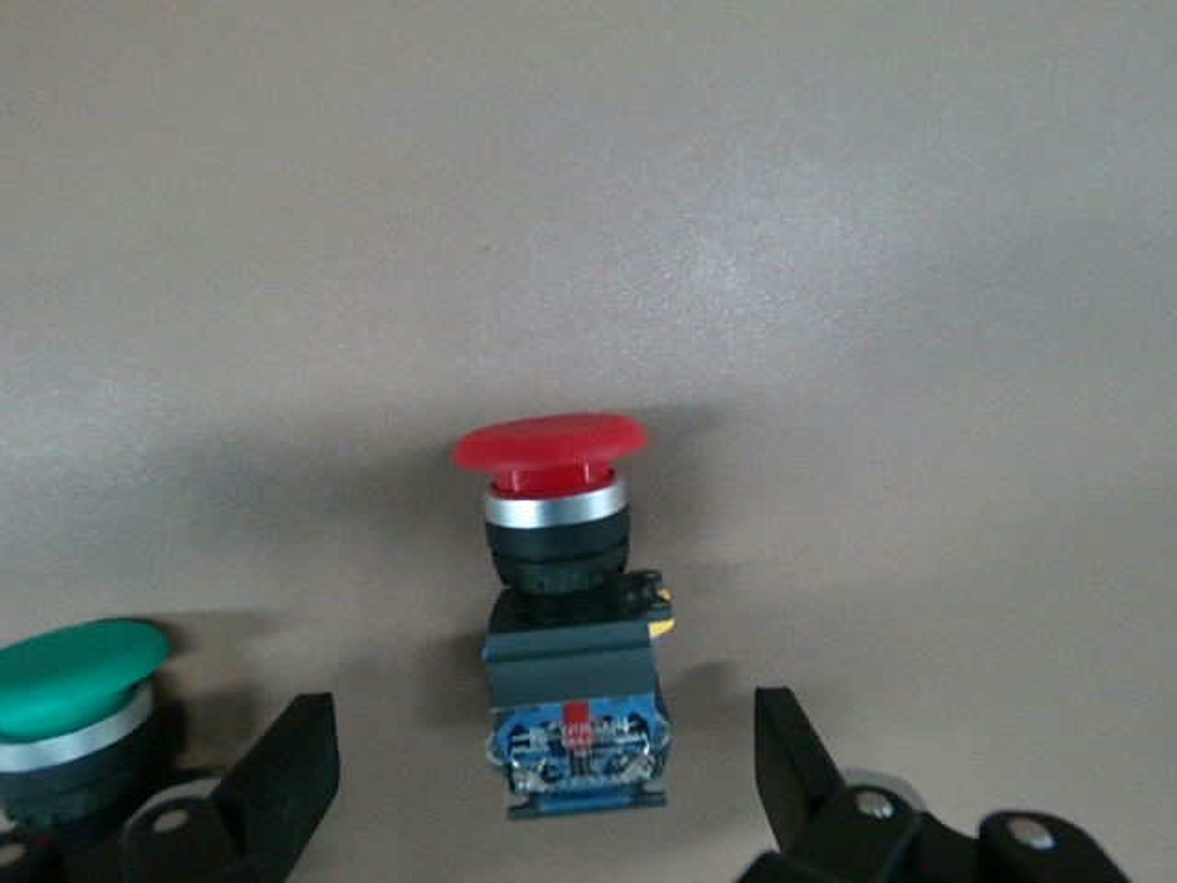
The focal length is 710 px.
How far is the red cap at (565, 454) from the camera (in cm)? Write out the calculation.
True size ≈ 3.9 cm
Endpoints: (455, 463), (638, 449)
Size in pixels = √((638 − 455)² + (463 − 449)²) = 184 px
Depth = focal length × true size / size in pixels = 710 × 3.9 / 184 = 15.0 cm
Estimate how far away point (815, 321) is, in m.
0.160
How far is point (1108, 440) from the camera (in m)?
0.163
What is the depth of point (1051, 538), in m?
0.165
